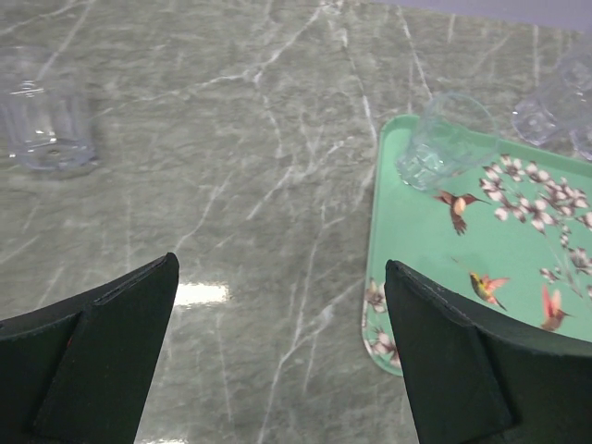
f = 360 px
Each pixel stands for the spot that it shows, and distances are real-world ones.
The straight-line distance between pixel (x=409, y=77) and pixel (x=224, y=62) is 25.0 centimeters.
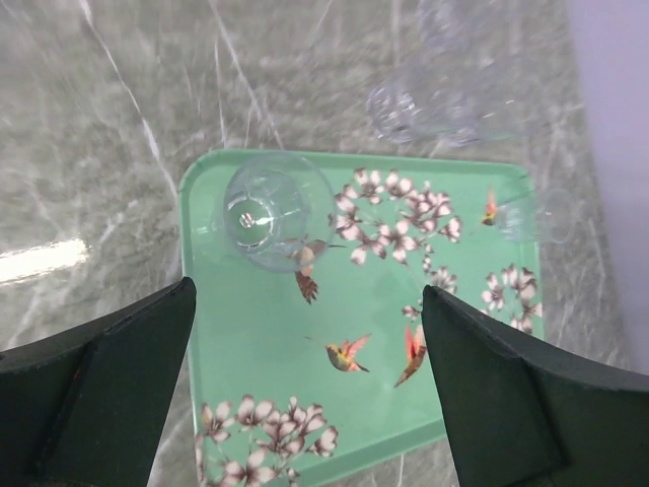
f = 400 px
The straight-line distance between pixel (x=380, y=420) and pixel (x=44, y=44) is 44.2 centimeters.
